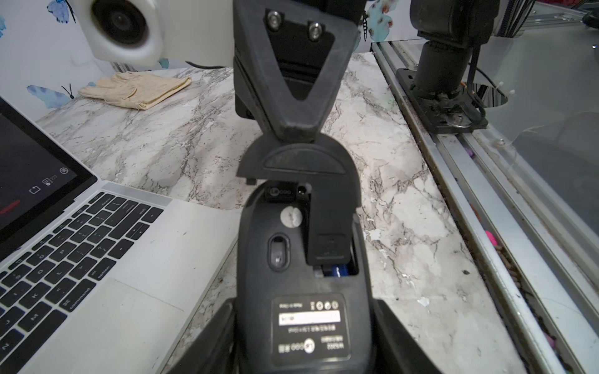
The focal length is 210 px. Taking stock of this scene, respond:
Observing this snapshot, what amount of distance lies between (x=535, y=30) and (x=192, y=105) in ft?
2.65

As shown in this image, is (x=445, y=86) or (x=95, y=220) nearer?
(x=95, y=220)

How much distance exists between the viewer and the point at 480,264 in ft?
0.56

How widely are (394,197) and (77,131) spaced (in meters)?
0.53

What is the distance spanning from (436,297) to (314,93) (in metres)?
0.16

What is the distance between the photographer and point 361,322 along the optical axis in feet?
0.24

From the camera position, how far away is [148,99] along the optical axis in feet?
1.35

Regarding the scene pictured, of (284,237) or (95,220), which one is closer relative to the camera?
(284,237)

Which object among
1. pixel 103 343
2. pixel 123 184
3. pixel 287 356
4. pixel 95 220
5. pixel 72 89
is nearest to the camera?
pixel 287 356

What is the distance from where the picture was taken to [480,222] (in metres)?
0.20

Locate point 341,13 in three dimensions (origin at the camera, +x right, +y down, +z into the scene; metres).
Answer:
(0.019, -0.080, 0.102)

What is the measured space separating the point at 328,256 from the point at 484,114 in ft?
1.03

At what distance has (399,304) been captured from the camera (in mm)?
152

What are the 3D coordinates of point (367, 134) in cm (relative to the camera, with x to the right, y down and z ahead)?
(9.1, -7.3, 29.2)

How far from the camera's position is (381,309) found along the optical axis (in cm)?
7.8

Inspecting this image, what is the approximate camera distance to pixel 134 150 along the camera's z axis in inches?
12.43

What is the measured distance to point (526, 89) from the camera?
33.0 centimetres
